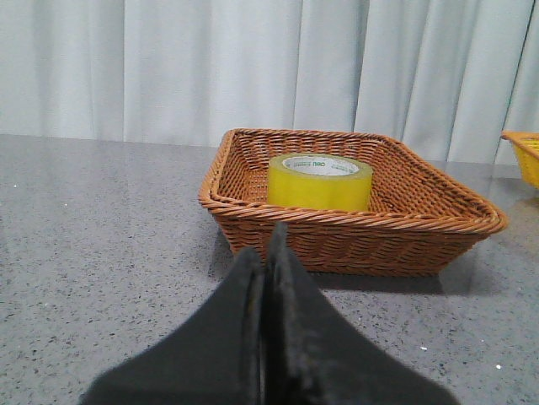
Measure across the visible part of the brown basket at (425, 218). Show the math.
Real span ≈ 23.8 cm
Opposite edges: (200, 193), (502, 212)
Span in pixels = √((502 − 200)² + (212 − 193)²) = 303 px
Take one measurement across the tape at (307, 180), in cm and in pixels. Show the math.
Real span ≈ 10.5 cm
Opposite edges: (267, 178), (371, 184)
Span in pixels = √((371 − 267)² + (184 − 178)²) = 104 px
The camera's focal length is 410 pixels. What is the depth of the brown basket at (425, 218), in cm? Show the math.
Distance from the camera = focal length × real span ÷ span in pixels = 410 × 23.8 ÷ 303 = 32.2 cm
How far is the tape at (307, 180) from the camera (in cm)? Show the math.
Distance from the camera = focal length × real span ÷ span in pixels = 410 × 10.5 ÷ 104 = 41.4 cm
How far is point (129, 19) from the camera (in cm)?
70.6
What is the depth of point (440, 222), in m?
0.299
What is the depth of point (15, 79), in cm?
74.1
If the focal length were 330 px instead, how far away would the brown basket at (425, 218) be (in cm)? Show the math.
Distance from the camera = focal length × real span ÷ span in pixels = 330 × 23.8 ÷ 303 = 25.9 cm
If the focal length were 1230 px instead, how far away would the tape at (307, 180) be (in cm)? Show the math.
Distance from the camera = focal length × real span ÷ span in pixels = 1230 × 10.5 ÷ 104 = 124.2 cm
